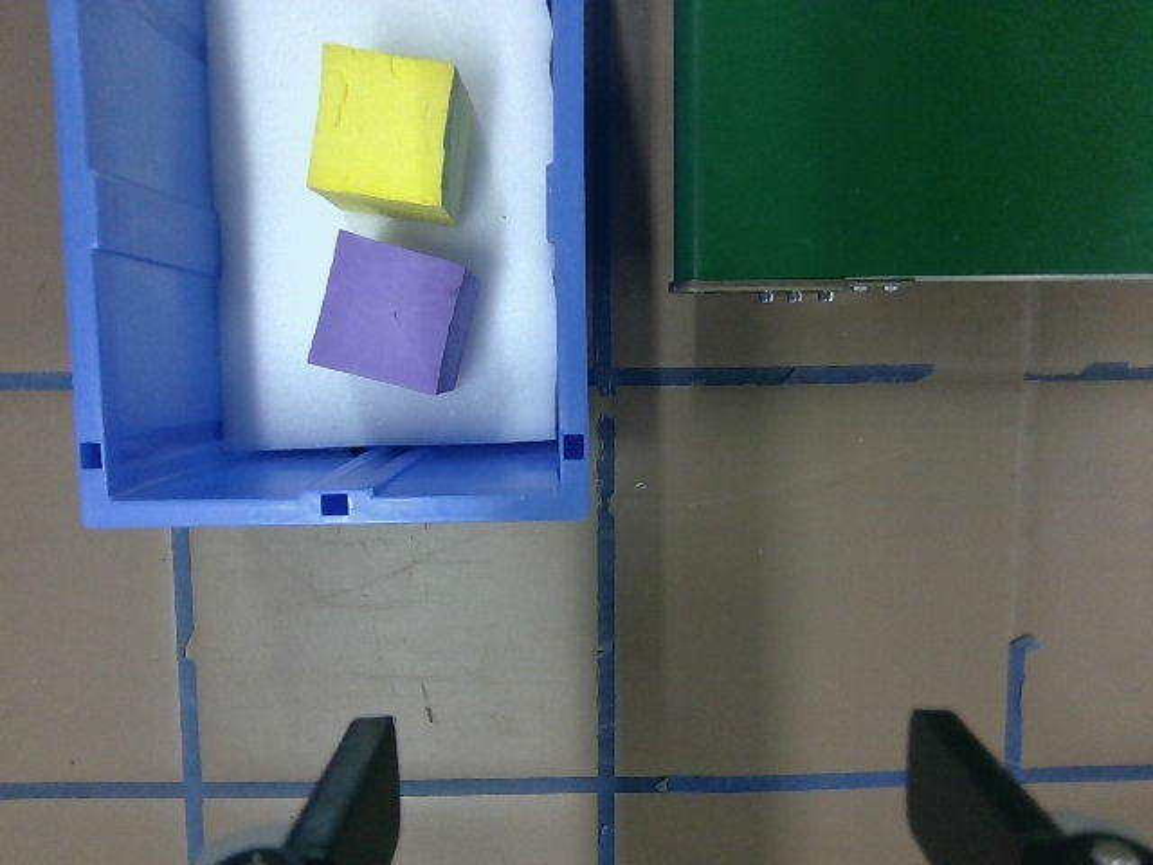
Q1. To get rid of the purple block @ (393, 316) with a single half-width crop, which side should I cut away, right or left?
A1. Left

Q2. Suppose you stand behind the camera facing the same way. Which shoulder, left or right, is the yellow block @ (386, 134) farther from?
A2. Right

